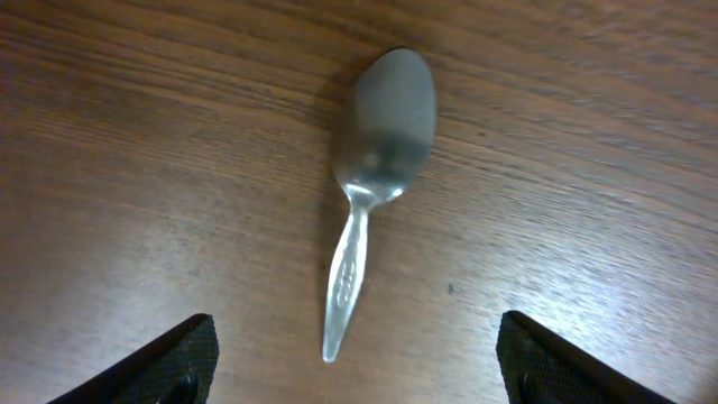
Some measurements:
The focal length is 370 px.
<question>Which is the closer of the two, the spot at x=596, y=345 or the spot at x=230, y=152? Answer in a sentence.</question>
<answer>That's the spot at x=230, y=152.</answer>
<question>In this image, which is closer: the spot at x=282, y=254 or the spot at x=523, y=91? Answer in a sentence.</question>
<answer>The spot at x=523, y=91 is closest.</answer>
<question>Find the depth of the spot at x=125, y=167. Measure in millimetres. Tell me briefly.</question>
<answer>About 126 mm.</answer>
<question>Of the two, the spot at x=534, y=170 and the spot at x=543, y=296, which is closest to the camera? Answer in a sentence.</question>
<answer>The spot at x=534, y=170 sits closer.</answer>
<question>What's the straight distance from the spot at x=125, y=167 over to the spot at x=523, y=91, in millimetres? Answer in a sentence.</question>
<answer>It's about 133 mm.</answer>
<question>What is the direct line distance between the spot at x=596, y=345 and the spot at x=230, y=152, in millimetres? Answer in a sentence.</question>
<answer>I'd say 164 mm.</answer>
